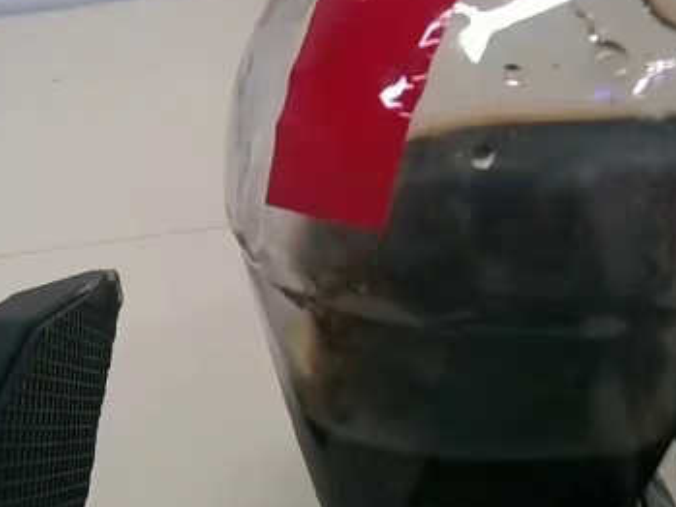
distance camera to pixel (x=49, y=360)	77 millimetres
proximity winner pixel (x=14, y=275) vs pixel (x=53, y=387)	Pixel (x=53, y=387)
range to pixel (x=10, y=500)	67 millimetres
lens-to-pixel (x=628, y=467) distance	73 millimetres
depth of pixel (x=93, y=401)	91 millimetres
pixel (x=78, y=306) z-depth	86 millimetres
